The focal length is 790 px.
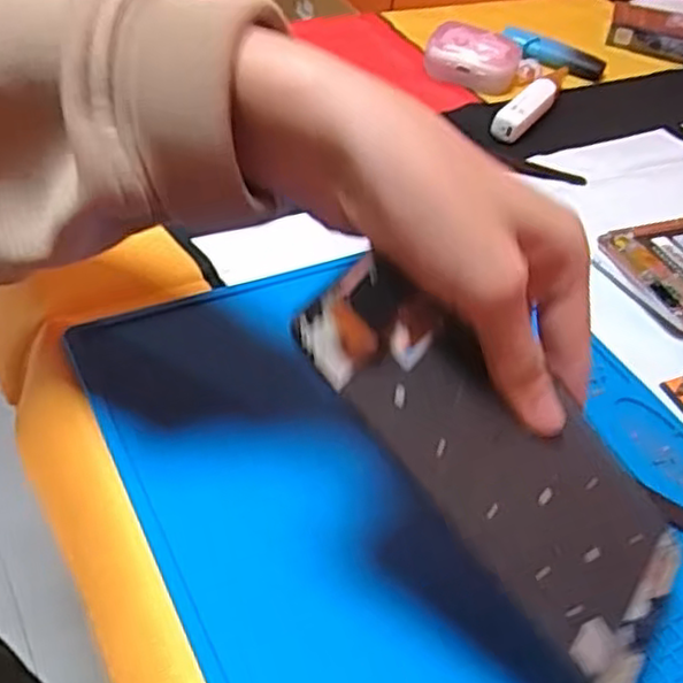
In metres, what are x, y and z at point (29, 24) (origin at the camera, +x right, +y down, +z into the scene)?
(-0.090, -0.091, 0.231)

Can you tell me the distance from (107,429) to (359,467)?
10.2 cm

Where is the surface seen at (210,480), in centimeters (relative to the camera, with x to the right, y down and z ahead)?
(-5.0, 5.3, 30.6)

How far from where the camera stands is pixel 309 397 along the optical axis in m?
0.33

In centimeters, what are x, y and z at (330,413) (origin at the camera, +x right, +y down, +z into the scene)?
(-0.4, 3.0, 32.7)

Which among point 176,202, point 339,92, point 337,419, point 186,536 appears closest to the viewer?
point 339,92

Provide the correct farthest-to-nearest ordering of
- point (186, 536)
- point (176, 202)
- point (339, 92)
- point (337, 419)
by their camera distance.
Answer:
1. point (337, 419)
2. point (186, 536)
3. point (176, 202)
4. point (339, 92)

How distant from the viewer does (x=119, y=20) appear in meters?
0.22

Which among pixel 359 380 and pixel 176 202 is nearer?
pixel 359 380

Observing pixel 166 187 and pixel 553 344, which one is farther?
pixel 553 344

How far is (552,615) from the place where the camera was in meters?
0.24

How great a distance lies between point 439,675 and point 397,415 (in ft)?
0.32

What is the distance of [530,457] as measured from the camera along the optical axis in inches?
9.77

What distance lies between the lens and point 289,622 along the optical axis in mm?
277

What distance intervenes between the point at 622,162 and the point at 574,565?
351mm

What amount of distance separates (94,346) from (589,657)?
23.0 cm

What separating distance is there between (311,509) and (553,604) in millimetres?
100

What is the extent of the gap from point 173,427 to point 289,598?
84 mm

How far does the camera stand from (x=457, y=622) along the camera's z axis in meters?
0.27

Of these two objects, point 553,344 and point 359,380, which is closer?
point 359,380

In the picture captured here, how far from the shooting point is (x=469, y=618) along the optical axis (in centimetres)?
27.1

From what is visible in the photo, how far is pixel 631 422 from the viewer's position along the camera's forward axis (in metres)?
0.35

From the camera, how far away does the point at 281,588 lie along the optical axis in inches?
11.18
